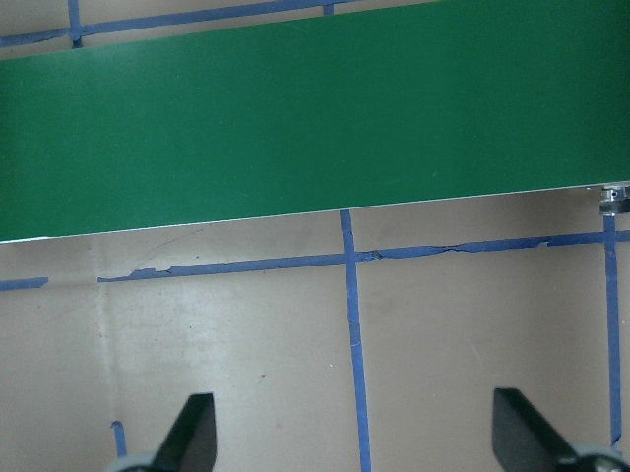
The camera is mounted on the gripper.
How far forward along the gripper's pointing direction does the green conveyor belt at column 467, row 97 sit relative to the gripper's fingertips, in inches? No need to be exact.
Around 8 inches to go.
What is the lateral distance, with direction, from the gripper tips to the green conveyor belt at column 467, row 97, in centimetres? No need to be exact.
Around 10 centimetres to the right.
